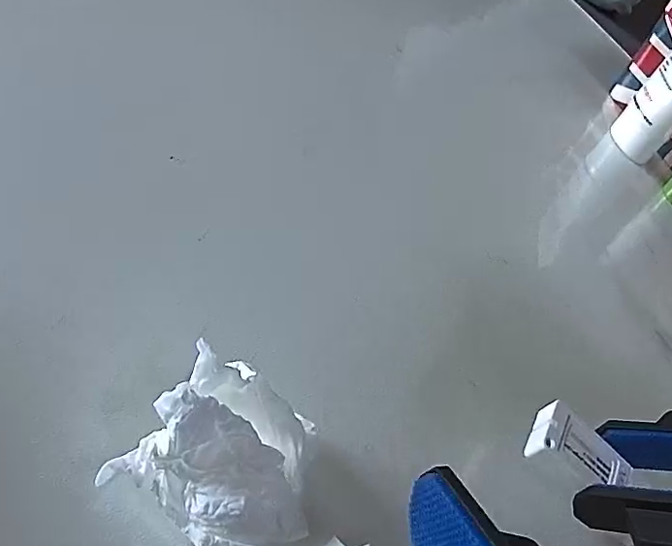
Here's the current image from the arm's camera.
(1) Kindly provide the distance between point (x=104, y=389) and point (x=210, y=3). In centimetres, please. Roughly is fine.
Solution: Around 20 cm, point to point.
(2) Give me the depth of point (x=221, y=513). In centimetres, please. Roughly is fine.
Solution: Roughly 12 cm.
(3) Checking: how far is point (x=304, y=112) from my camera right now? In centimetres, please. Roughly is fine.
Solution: It's about 24 cm away.
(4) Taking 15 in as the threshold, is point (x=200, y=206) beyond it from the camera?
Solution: No.
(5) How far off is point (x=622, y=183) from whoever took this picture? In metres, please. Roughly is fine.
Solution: 0.32 m.
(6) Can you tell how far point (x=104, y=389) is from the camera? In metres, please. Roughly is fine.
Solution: About 0.15 m.
